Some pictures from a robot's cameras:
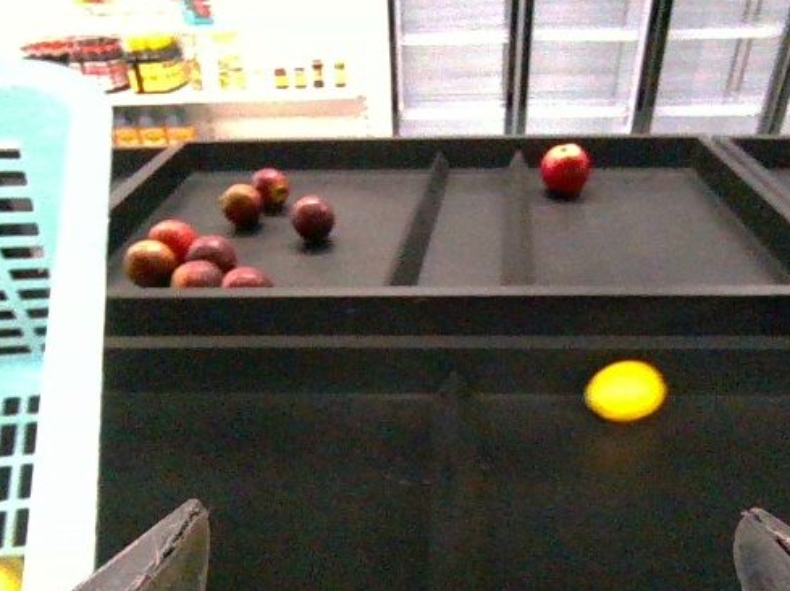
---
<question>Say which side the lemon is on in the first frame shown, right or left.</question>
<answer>right</answer>
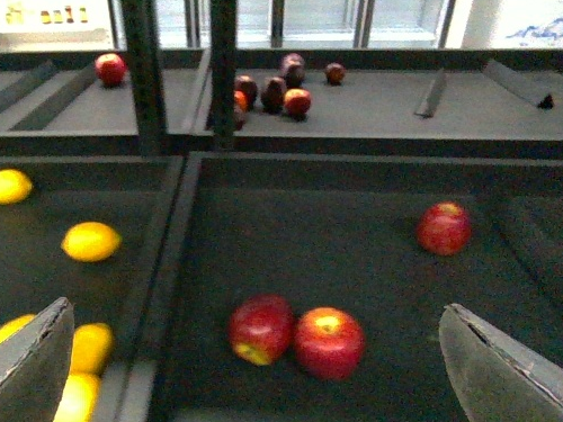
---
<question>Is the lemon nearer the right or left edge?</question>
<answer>left</answer>
